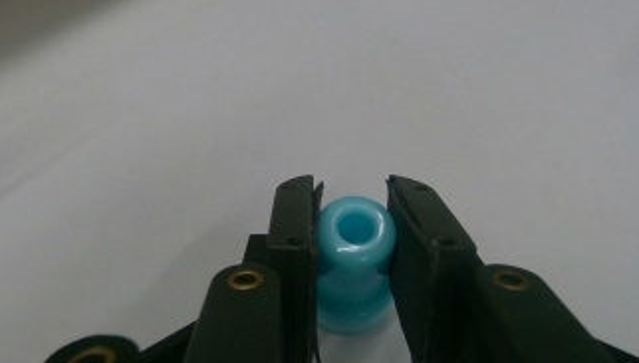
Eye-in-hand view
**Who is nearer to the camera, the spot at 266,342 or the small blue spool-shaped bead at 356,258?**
spot at 266,342

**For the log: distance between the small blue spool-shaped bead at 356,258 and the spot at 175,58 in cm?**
13.4

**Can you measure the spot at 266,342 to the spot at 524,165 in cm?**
12.6

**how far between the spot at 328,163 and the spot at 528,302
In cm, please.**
9.4

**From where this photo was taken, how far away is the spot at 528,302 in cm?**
6.2

